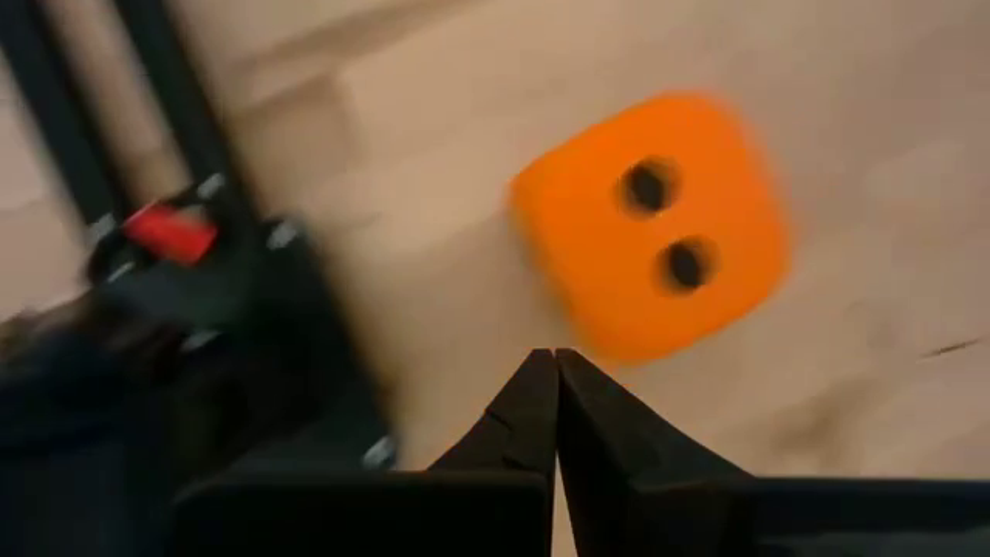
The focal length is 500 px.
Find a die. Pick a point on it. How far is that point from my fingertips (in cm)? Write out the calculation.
Where the fingertips would meet: pixel (545, 371), depth ≈ 11.0 cm
Die: pixel (647, 214), depth ≈ 15.6 cm
Forward = object depth - fingertip depth = 15.6 - 11.0 = 4.6 cm
Right of the fingertips ≈ 3.6 cm
Down from the fingertips ≈ -4.1 cm
Straight-line distance = √(forward² + right² + down²) = √(4.6² + 3.6² + (-4.1)²) = 7.1 cm
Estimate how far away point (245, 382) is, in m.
0.202
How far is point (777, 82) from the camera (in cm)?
23.3
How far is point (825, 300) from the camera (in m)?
0.242
